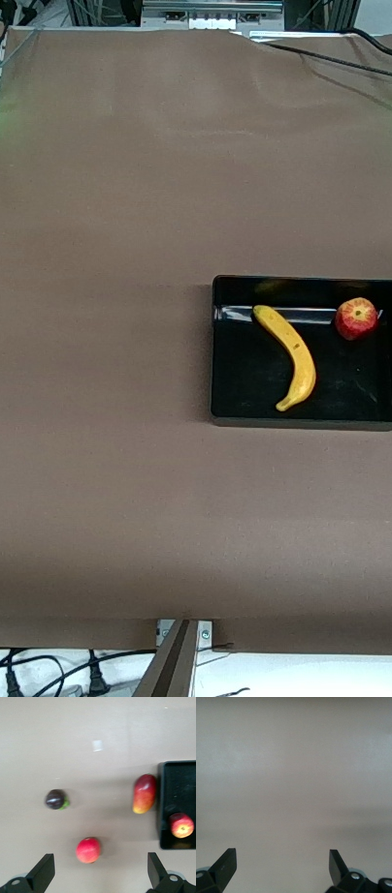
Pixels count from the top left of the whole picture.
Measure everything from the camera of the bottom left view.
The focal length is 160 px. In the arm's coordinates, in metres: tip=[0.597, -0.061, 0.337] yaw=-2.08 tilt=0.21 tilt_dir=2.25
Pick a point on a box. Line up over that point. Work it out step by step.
Box: at (184, 784)
Spot straight below the gripper: (117, 785)
Gap right in the picture ≈ 0.204 m
Gap up in the picture ≈ 0.003 m
Picture right, in the arm's axes = (cos(yaw), sin(yaw)) = (cos(-2.08), sin(-2.08)) = (-0.487, -0.873)
Picture up, in the arm's axes = (-sin(yaw), cos(yaw)) = (0.873, -0.487)
Move = gap right × picture right + gap up × picture up = 0.204 × (-0.487, -0.873) + 0.003 × (0.873, -0.487) = (-0.097, -0.180) m
Target = tip + move = (0.597, -0.061) + (-0.097, -0.180) = (0.500, -0.241) m
Distance to move = √((-0.097)² + (-0.180)²) = 0.204 m
Lined up before moving (within 0.02 m)? 0.204 ≥ 0.02, so no
